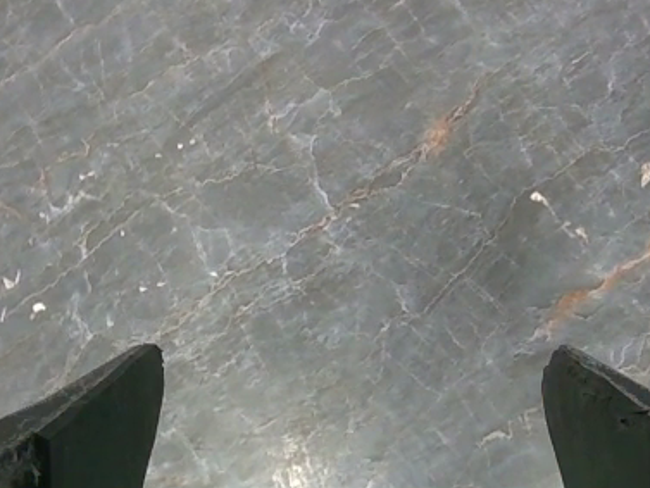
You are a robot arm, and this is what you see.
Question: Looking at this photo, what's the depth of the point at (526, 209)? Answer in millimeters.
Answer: 304 mm

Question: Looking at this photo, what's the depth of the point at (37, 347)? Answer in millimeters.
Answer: 369 mm

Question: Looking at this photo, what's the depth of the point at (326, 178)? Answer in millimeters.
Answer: 336 mm

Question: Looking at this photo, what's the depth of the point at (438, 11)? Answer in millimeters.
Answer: 334 mm

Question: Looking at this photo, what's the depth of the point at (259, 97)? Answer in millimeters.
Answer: 355 mm

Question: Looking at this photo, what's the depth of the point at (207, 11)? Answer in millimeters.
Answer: 374 mm

